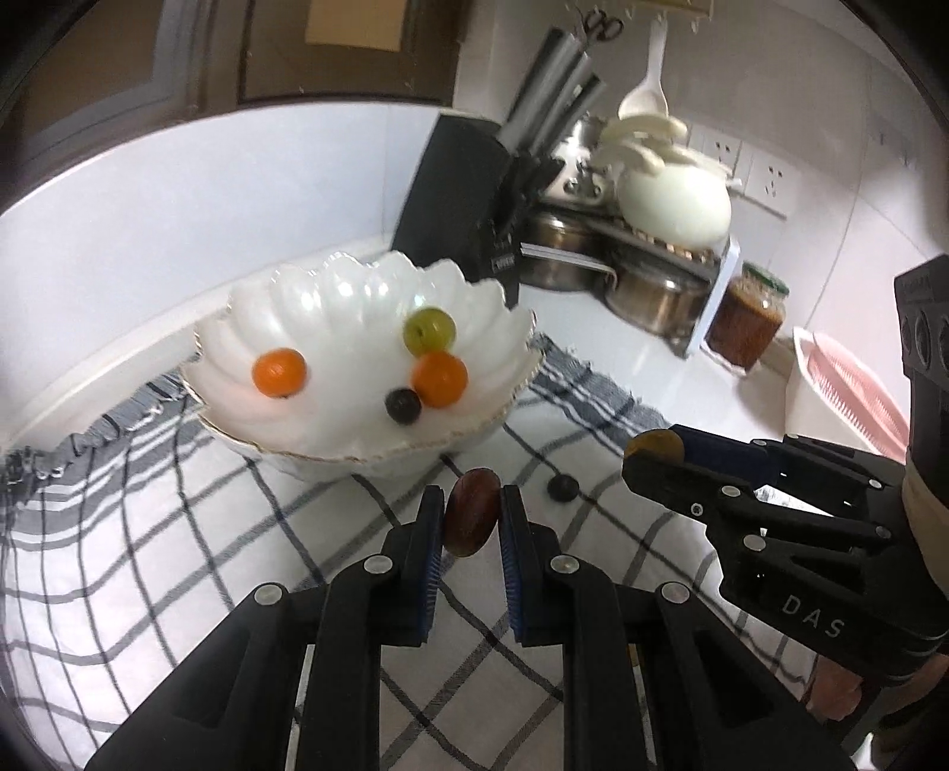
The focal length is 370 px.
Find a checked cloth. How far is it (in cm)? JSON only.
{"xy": [178, 534], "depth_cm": 18.0}
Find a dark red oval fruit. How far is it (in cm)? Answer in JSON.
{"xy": [470, 519], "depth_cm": 11.3}
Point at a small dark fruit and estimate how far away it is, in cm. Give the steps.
Position in the image: (404, 405)
Edges: (389, 392), (417, 419)
Apparent size = sqrt((417 - 389)^2 + (419 - 392)^2) = 39 px
Real size: about 2.9 cm
Distance from the camera = focal length * real size / apparent size = 370 * 2.9 / 39 = 27.5 cm
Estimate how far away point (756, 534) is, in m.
0.073
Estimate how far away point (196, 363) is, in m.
0.215
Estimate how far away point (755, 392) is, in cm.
40.2
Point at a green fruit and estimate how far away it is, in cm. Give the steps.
Position in the image: (429, 331)
Edges: (402, 336), (455, 325)
Apparent size = sqrt((455 - 402)^2 + (336 - 325)^2) = 54 px
Real size: about 4.7 cm
Distance from the camera = focal length * real size / apparent size = 370 * 4.7 / 54 = 32.2 cm
